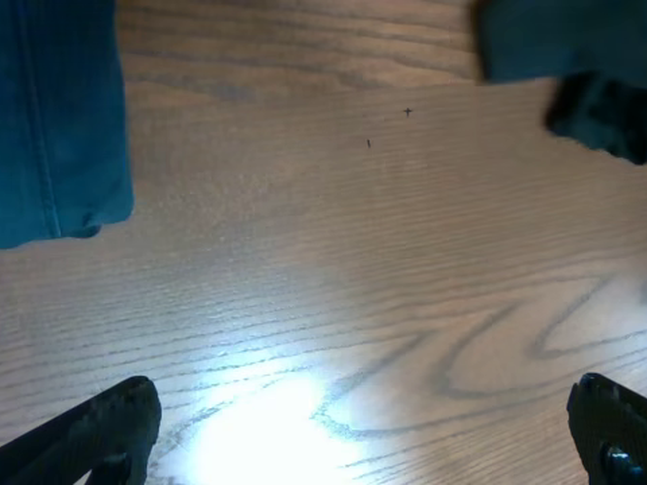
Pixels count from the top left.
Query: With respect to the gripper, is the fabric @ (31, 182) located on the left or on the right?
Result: left
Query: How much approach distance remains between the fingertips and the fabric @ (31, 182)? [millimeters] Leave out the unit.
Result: 93
